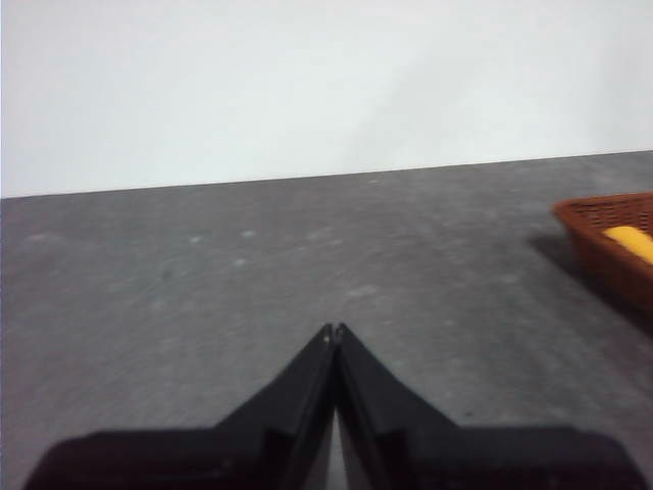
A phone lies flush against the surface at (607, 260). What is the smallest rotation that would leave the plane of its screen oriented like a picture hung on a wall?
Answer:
Around 35°.
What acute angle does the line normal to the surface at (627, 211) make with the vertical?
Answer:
Around 77°.
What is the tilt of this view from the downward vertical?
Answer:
Around 62°.
